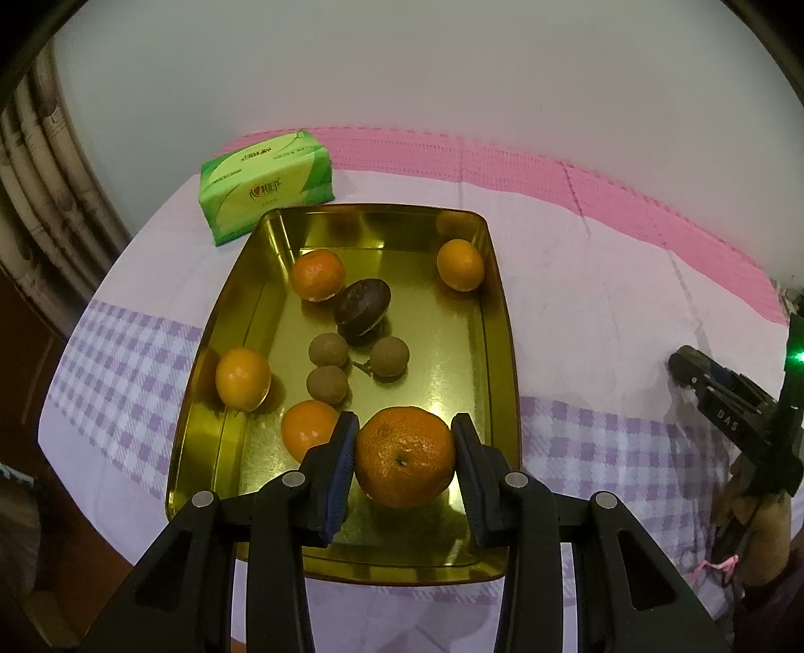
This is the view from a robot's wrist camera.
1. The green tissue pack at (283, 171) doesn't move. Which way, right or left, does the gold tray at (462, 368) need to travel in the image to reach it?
Left
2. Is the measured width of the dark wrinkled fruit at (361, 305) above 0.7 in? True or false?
True
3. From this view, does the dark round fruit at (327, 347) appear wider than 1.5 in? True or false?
False
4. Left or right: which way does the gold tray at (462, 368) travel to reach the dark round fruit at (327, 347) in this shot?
Left
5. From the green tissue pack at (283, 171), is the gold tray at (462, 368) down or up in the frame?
Down
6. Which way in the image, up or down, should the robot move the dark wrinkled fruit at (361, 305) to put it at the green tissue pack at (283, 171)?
Up
